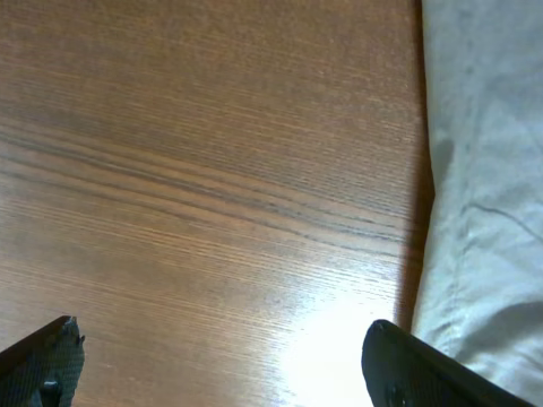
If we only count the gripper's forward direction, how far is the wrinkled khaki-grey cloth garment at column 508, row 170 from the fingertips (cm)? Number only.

13.7

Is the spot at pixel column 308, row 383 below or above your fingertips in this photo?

below

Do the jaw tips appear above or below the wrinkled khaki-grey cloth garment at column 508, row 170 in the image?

below

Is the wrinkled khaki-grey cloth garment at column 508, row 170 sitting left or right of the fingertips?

right

